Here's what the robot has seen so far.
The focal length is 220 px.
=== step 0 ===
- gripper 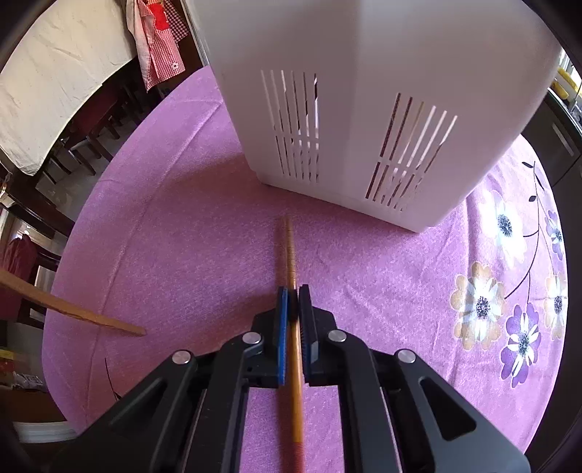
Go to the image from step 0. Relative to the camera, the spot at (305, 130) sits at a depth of 3.8 in.
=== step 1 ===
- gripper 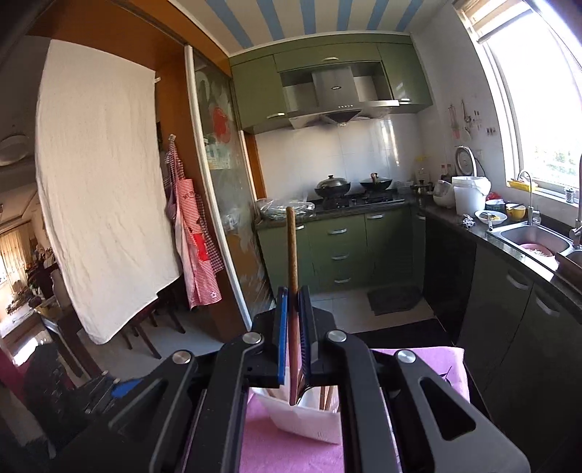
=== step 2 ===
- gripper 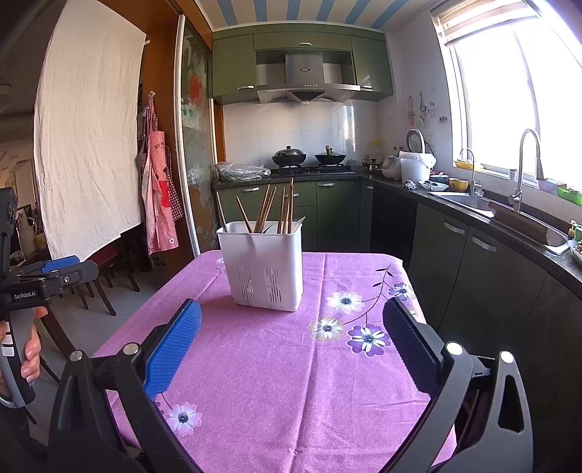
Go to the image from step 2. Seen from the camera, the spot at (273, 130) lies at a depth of 85.5 in.
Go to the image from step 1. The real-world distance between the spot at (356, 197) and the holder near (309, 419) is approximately 76.4 in.
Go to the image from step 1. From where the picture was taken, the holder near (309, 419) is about 9.6 in away.
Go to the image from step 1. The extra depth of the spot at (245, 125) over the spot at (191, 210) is 20.6 in.
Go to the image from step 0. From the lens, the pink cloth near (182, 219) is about 6.4 in away.
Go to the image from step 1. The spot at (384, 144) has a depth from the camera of 77.9 in.
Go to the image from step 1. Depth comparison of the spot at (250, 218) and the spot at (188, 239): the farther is the spot at (250, 218).
